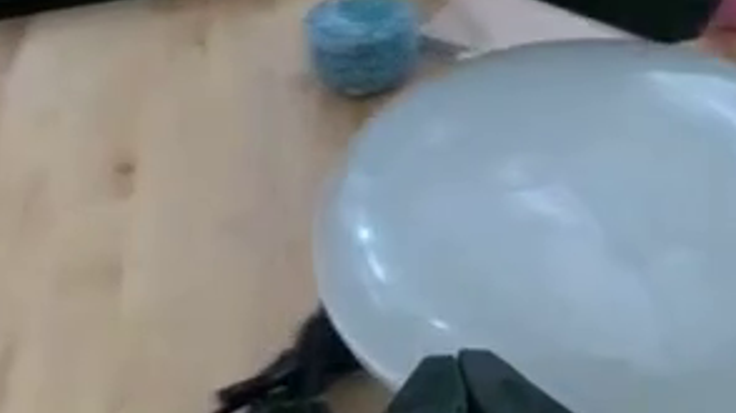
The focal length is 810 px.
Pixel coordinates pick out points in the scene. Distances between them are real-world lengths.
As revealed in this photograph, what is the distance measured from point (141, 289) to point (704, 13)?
279mm

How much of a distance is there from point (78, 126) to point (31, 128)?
28 mm

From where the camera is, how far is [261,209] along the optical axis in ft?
1.30

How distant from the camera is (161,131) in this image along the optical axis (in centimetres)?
45.5

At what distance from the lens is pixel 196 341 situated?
33.7 centimetres

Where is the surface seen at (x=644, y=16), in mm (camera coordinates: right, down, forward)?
(54, -37, 160)

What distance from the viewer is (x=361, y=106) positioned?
45.3 centimetres

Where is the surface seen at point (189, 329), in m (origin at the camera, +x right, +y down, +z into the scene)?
(-0.076, 0.052, 0.344)

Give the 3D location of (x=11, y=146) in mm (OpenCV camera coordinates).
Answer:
(-198, -33, 461)

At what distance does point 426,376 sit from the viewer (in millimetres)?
95

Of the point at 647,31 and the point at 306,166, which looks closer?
the point at 647,31

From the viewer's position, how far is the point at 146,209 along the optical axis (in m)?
0.41

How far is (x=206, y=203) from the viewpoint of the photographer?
404 mm

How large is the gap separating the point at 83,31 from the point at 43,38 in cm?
2.7

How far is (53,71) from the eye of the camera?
1.698 feet

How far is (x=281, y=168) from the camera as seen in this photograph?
41.8cm

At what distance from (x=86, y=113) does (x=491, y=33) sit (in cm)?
23.7

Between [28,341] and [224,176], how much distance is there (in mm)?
125

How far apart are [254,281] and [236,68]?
0.18 metres

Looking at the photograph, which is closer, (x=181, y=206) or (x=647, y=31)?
(x=647, y=31)
